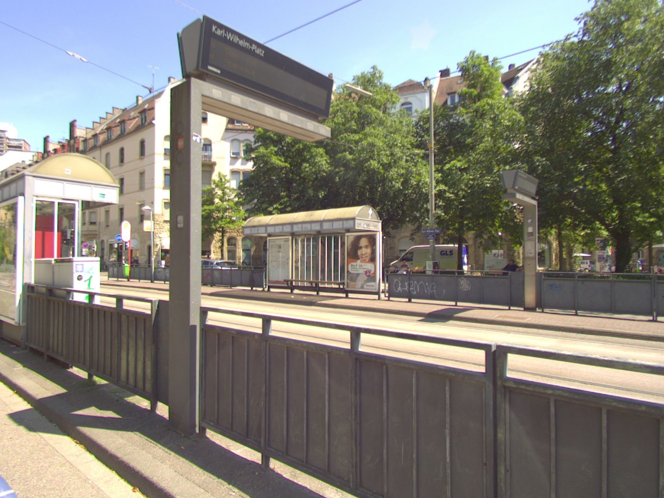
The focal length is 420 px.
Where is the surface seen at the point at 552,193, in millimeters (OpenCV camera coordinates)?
(8561, -2103, 17071)

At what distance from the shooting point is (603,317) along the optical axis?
31.4 ft

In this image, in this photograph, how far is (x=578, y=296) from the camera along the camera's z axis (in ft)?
33.4

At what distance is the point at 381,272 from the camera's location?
13.5 metres

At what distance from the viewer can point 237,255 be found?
45.1 m

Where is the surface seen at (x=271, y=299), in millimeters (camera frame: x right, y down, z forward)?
(-1996, 1620, 13774)

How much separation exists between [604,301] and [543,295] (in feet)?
4.06

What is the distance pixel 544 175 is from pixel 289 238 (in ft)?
41.5

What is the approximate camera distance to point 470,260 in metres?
31.2

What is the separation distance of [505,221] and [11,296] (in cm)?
2476

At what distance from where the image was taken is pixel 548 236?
135 feet

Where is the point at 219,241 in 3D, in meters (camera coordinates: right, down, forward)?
(-12.13, -0.80, 44.80)

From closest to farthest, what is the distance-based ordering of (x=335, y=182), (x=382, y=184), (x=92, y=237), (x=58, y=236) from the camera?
(x=58, y=236) < (x=382, y=184) < (x=335, y=182) < (x=92, y=237)

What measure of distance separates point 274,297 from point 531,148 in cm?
1189

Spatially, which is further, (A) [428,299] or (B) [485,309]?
(A) [428,299]

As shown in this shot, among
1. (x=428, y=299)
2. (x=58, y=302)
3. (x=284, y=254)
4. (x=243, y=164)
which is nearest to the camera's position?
(x=58, y=302)

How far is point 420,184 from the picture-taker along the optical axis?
78.6 ft

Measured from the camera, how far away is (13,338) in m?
6.24

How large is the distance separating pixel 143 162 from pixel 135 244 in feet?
28.3

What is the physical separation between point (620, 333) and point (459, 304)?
433 cm

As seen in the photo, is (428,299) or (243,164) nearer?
(428,299)

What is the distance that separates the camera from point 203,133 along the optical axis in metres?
3.17

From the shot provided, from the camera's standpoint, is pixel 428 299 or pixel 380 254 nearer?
pixel 428 299
